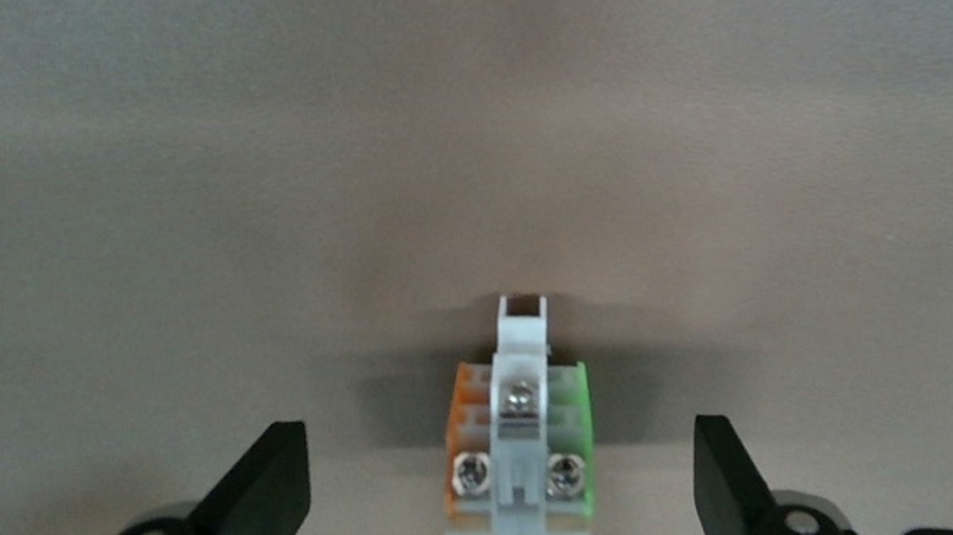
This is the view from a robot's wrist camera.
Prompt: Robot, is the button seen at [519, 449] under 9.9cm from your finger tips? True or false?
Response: True

